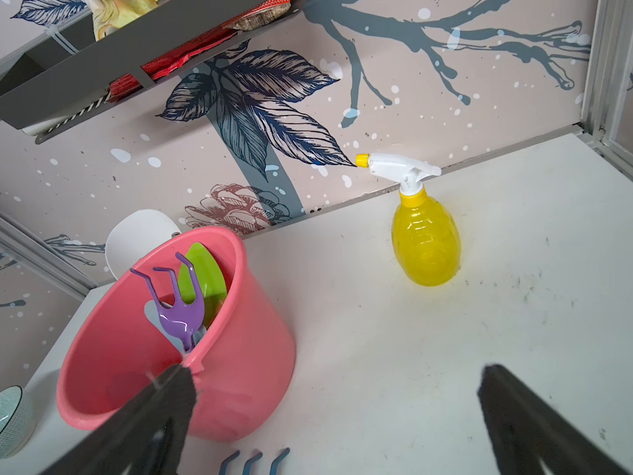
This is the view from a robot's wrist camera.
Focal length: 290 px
Prompt: Looking at the image, does the yellow spray bottle sit to the right of the end effector? Answer in JSON.
Response: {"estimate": true}

Prompt: Is the yellow spray bottle still farther away than 500 mm along the line the tool tip is pointing? Answer in JSON.
Response: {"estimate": false}

Prompt: What side-to-side motion aligns the claw with the pink bucket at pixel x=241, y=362 in mm? Answer in JSON. Use signs: + is left.
Response: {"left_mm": 100}

Prompt: Please estimate how far the pink bucket lies ahead of the gripper tips along its pointing axis. (Unit: mm) Answer in JSON.
Response: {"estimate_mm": 141}

